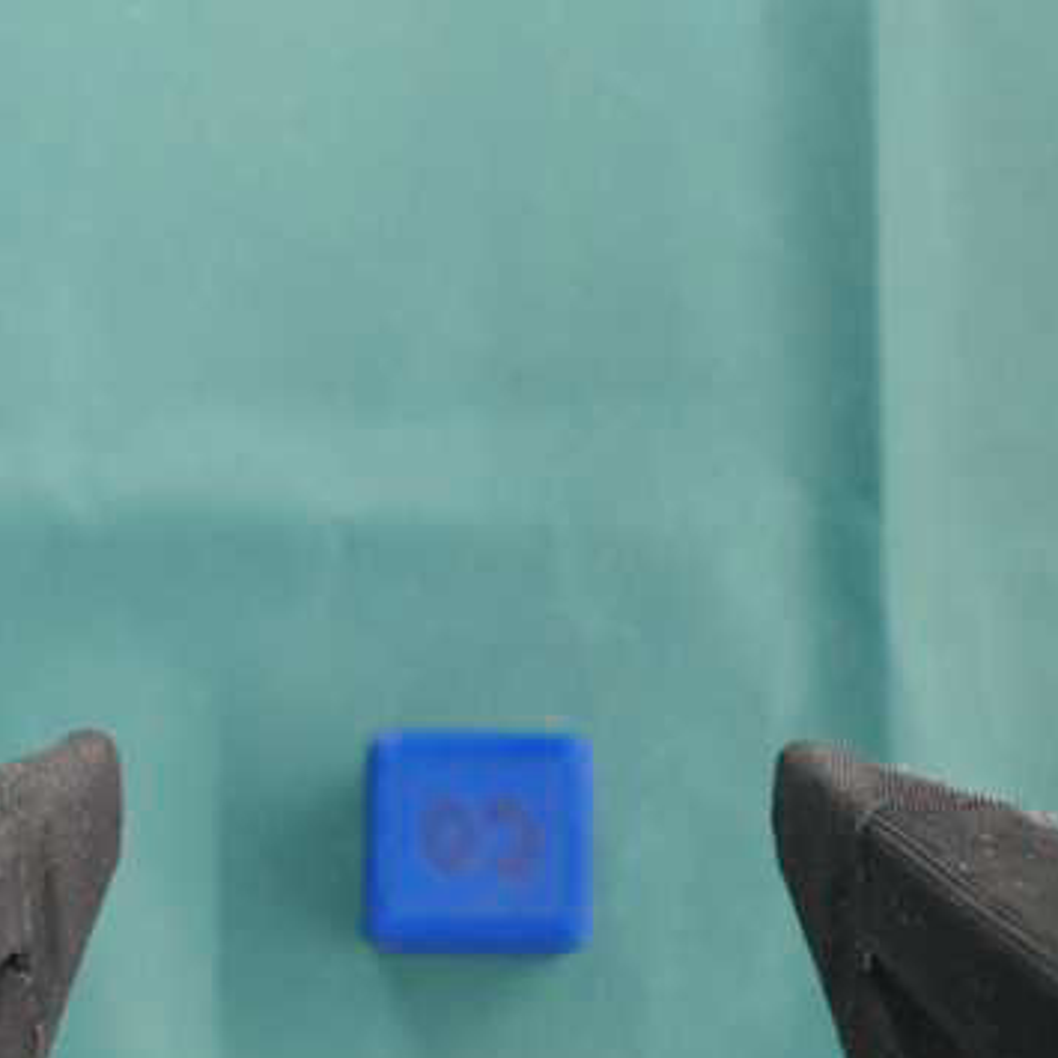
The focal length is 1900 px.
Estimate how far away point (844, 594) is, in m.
0.379
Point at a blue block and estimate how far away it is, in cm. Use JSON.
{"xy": [478, 844], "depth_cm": 32.3}
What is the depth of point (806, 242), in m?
0.391
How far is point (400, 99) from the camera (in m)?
0.394
